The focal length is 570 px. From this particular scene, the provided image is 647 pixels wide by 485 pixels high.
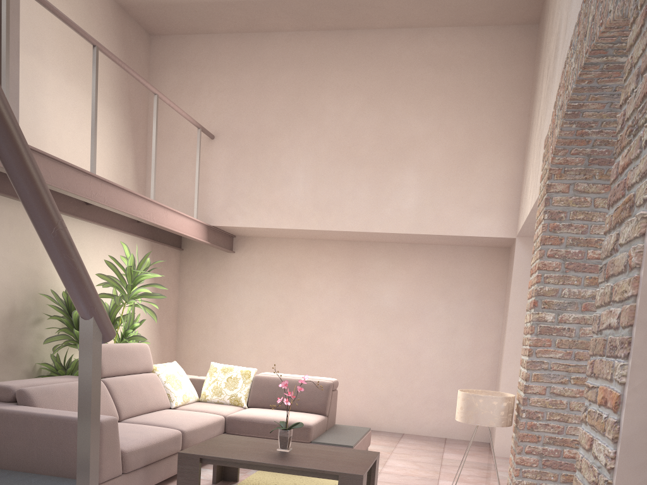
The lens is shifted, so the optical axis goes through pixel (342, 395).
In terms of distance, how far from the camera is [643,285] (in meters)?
1.45

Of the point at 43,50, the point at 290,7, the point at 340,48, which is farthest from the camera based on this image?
the point at 340,48

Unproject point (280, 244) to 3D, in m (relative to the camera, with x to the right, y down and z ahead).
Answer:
(-0.76, -1.84, 6.98)

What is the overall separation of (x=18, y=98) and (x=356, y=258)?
3.61m

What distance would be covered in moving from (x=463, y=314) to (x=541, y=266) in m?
3.05

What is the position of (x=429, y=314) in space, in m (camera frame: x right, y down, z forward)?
(1.02, -0.94, 6.70)

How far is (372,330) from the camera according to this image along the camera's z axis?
685cm

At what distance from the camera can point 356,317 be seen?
6.88m

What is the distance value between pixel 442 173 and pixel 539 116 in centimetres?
145

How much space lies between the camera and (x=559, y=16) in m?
3.85

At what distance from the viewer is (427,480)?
15.7ft

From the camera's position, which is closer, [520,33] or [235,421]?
[235,421]

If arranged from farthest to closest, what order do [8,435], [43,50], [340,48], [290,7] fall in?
[340,48] → [290,7] → [43,50] → [8,435]

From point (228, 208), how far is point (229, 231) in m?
0.42

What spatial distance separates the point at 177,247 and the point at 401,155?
2.97 meters

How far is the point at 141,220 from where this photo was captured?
510 centimetres

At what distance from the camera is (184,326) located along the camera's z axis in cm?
734

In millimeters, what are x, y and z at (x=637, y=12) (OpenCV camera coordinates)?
(884, -1150, 1720)

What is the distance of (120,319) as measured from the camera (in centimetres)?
525

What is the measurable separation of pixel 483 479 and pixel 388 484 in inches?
37.2

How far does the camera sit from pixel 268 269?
7041mm

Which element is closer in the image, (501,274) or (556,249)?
(556,249)

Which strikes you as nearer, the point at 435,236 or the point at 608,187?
the point at 608,187
